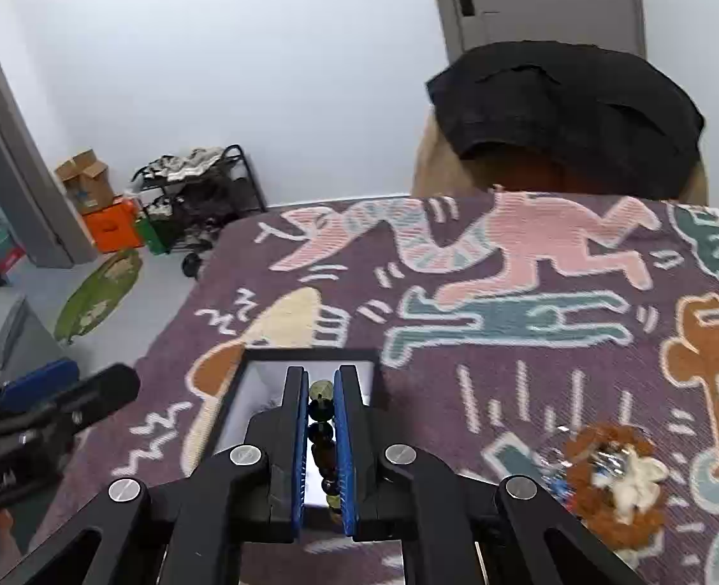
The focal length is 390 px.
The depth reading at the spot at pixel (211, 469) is 7.2 cm.
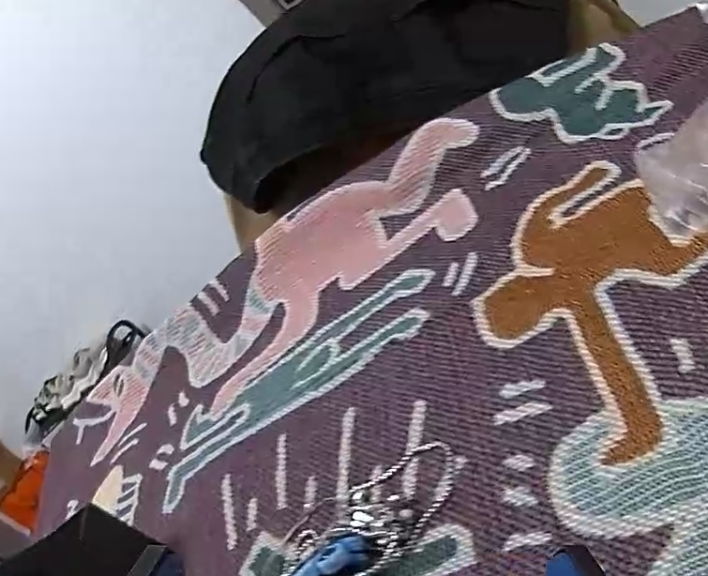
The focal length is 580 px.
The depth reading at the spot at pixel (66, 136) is 160.2 cm.
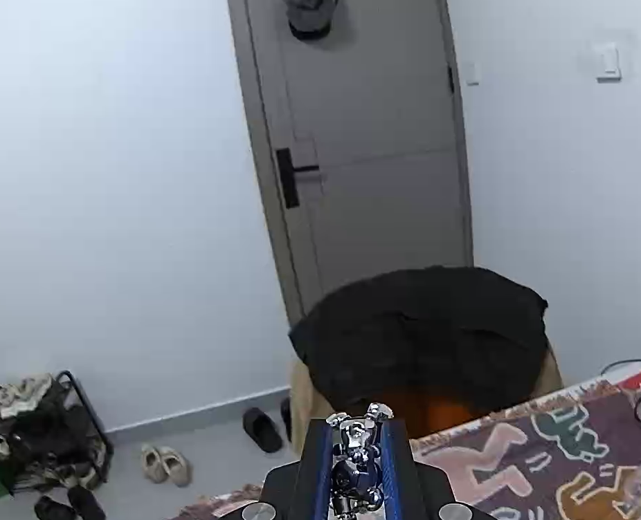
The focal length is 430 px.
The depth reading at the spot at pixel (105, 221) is 150.8 cm.
